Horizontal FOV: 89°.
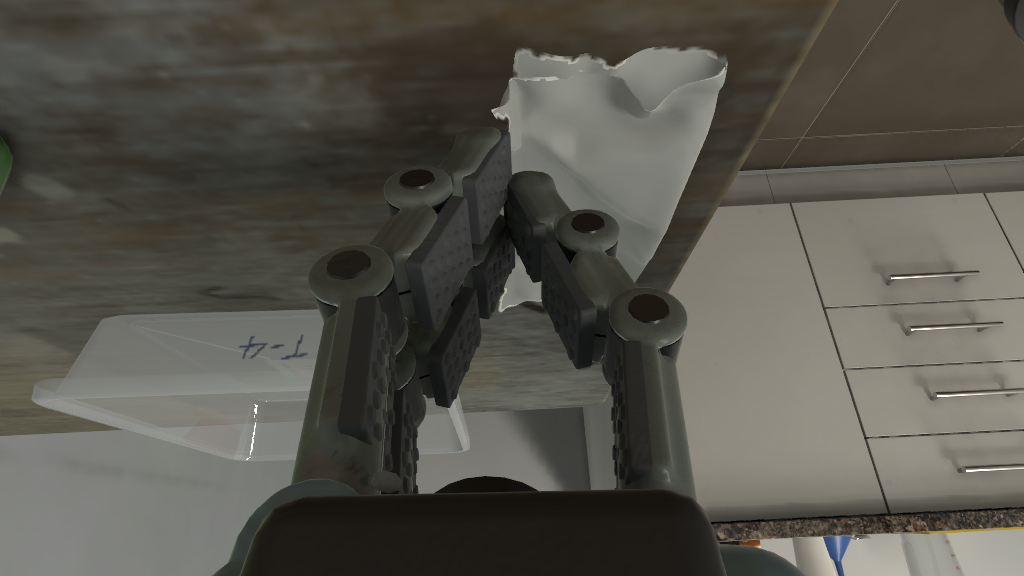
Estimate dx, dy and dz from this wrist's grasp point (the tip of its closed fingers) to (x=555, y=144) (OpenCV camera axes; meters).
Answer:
(0.015, -0.027, 0.027)

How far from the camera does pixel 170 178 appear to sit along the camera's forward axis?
0.19 m

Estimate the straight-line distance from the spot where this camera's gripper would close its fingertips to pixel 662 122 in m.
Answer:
0.06

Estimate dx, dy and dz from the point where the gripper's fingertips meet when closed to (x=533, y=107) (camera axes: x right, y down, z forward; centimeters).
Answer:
(0.7, -3.4, 1.4)

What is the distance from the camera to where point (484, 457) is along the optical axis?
165.1 cm

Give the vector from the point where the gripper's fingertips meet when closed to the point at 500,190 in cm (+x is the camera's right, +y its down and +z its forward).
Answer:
(-0.2, -0.5, -1.0)

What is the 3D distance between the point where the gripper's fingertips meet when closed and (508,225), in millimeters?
3

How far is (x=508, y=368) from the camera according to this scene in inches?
16.59

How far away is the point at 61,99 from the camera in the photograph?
0.502ft

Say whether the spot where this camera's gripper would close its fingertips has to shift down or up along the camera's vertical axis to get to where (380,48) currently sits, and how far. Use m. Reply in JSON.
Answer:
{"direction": "up", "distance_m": 0.044}

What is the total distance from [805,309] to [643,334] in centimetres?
129.0

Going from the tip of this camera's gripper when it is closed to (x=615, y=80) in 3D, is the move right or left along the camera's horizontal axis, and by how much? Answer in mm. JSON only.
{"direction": "right", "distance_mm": 30}

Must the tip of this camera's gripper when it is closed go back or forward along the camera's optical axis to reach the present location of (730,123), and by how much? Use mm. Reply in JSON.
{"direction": "forward", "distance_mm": 30}

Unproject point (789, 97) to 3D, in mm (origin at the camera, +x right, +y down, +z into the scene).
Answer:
(638, -438, 1210)

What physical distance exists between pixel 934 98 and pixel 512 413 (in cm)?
138.7

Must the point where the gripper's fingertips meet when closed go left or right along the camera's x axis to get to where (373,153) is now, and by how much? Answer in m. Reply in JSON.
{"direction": "left", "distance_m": 0.046}

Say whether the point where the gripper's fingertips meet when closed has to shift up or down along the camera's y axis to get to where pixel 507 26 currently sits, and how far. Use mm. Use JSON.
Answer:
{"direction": "up", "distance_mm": 48}

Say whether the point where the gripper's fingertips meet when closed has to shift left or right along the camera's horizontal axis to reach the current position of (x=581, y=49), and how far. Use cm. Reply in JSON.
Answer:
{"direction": "right", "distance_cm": 2.0}

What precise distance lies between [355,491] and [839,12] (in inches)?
50.26

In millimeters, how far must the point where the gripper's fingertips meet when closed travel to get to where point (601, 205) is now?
74
